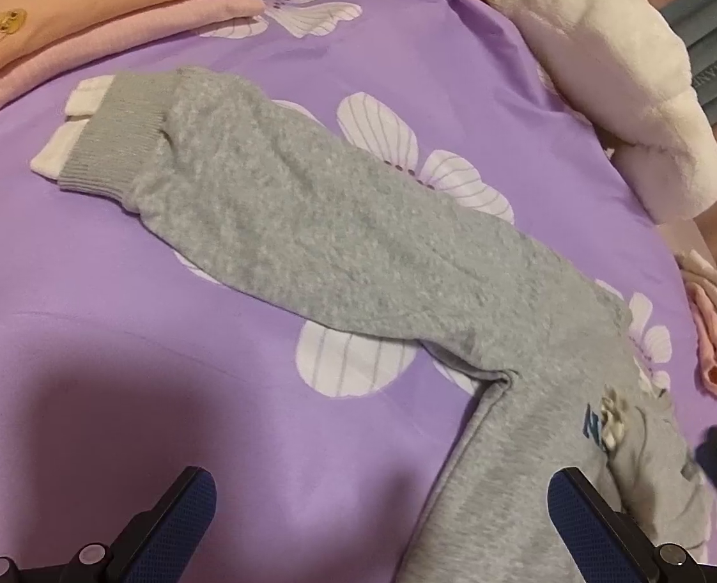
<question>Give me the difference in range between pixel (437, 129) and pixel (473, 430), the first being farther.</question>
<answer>~14.5 centimetres</answer>
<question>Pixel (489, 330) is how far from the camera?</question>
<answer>~22.8 centimetres</answer>
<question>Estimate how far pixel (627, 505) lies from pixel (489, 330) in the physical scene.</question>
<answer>~21.7 centimetres</answer>
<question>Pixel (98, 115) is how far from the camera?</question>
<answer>~14.4 centimetres</answer>
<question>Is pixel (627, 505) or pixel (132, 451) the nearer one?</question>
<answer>pixel (132, 451)</answer>
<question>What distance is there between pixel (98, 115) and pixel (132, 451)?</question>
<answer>~15.0 centimetres</answer>
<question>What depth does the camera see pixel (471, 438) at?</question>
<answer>~17.7 centimetres</answer>
